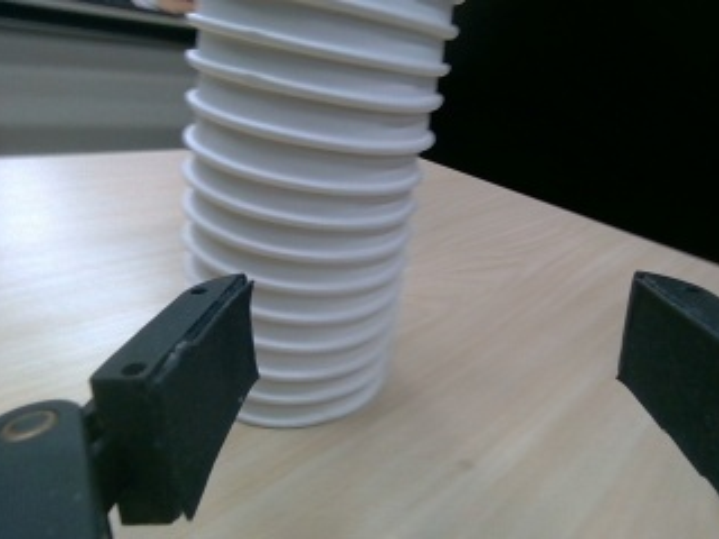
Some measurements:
* **the spot at pixel <299, 43> camera depth:** 5.2 inches
* **the spot at pixel <144, 75> camera depth:** 58.4 inches
* **the spot at pixel <605, 207> depth:** 25.1 inches
* **the spot at pixel <115, 147> observed depth:** 59.1 inches
